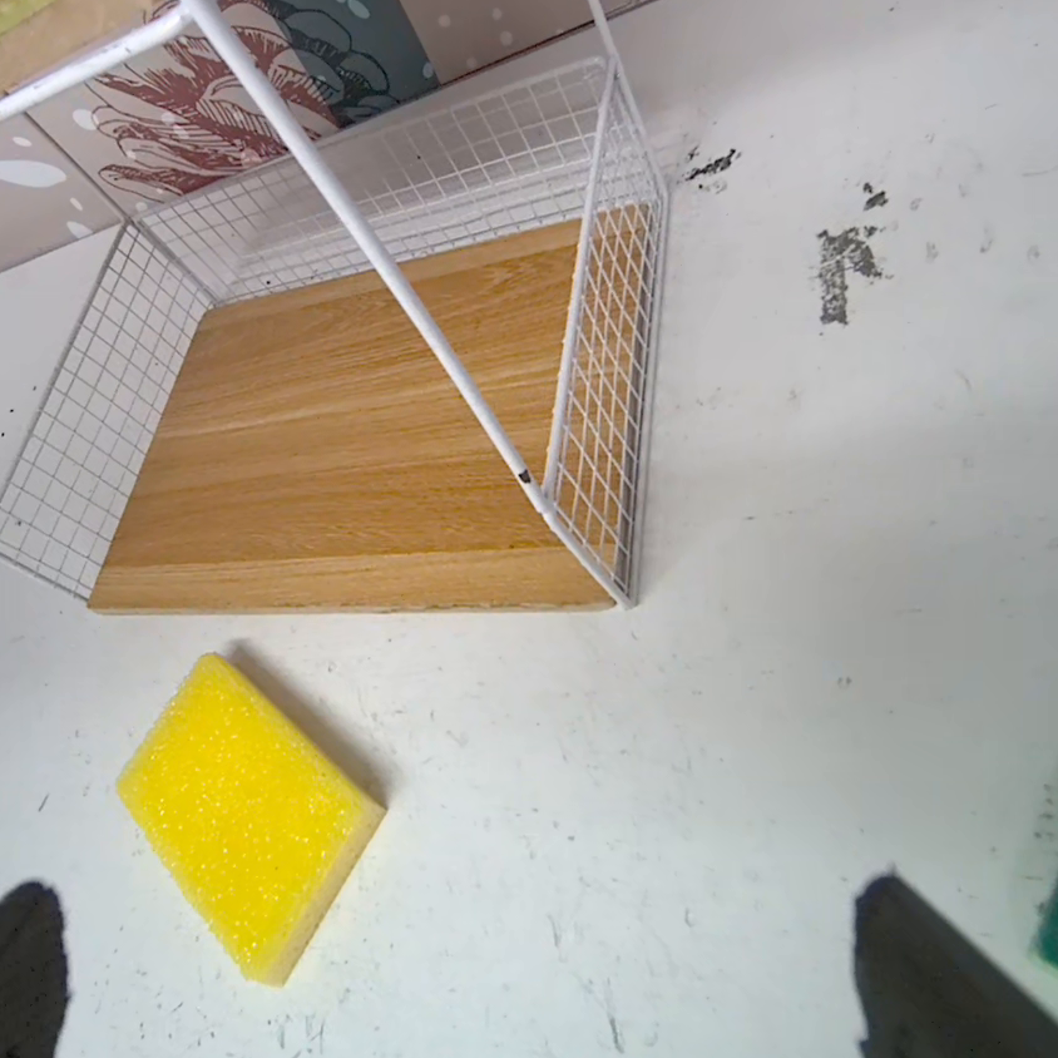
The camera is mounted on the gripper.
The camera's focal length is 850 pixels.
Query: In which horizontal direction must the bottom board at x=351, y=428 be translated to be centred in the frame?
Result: right
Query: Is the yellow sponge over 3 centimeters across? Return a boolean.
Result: True
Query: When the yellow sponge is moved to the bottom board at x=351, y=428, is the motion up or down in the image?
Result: up
